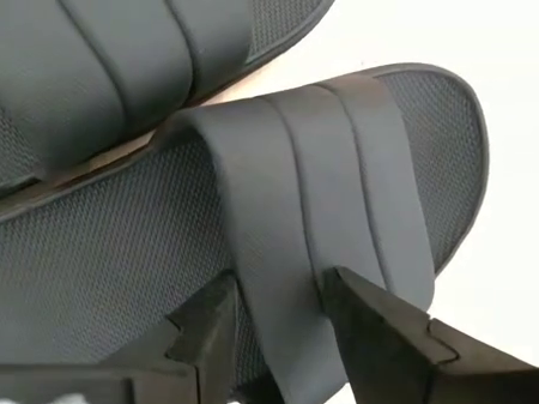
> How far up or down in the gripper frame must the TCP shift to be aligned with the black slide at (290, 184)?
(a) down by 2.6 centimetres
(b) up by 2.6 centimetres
b
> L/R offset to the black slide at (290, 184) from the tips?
right by 0.2 centimetres
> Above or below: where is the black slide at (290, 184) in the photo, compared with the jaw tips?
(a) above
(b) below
a
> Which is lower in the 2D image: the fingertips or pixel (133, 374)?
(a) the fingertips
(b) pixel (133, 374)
b
